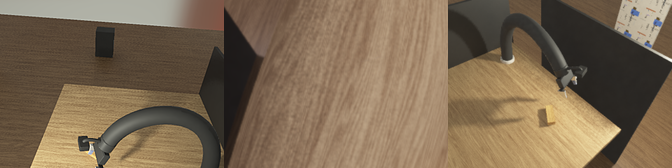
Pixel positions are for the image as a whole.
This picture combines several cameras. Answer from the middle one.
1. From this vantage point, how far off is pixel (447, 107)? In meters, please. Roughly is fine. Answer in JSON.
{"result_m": 0.25}
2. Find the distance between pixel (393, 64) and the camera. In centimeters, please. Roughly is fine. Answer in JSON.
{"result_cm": 25}
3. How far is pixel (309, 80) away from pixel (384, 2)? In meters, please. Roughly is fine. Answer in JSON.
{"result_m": 0.12}
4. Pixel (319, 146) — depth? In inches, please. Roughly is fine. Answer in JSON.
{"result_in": 9}
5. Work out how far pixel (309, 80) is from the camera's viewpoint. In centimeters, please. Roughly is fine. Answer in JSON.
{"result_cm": 24}
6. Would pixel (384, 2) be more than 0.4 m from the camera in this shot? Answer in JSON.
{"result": false}
